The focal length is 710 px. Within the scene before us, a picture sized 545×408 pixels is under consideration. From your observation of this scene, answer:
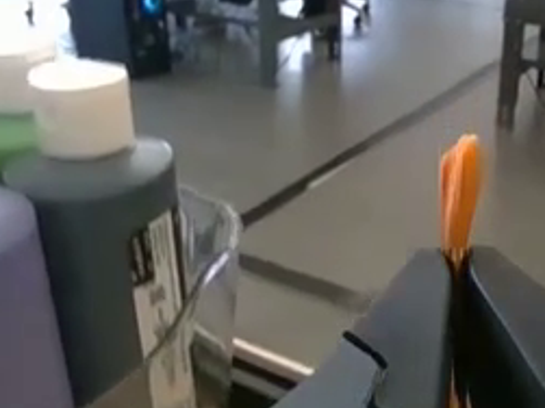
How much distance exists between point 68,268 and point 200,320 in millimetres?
57

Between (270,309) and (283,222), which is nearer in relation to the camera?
(270,309)

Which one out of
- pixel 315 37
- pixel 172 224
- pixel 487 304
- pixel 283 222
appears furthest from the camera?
pixel 315 37

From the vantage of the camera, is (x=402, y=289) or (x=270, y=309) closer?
(x=402, y=289)

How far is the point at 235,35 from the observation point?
3.59 m

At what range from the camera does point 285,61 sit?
12.215 ft

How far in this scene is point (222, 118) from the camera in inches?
119.95

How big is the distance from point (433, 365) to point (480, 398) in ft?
0.09

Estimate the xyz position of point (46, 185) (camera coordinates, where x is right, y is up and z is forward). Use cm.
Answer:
(-6.2, 0.6, 21.5)

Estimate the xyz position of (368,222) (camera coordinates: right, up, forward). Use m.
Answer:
(0.303, -0.057, 2.215)

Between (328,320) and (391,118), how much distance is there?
1.37 m

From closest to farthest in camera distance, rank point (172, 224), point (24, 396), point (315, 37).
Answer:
1. point (24, 396)
2. point (172, 224)
3. point (315, 37)

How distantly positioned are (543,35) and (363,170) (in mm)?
967

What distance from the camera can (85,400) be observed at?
23.1 cm

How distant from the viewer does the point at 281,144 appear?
2.78 metres

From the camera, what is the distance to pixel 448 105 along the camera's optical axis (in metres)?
3.06

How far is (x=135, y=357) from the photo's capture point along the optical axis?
23.8 cm

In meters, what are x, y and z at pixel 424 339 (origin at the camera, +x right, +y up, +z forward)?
(0.016, -0.014, 0.074)

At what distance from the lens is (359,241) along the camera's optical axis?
6.936ft

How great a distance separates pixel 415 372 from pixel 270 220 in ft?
7.24

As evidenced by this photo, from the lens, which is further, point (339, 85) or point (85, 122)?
point (339, 85)

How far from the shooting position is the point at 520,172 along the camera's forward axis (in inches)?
96.92

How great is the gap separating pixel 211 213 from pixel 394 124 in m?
2.73
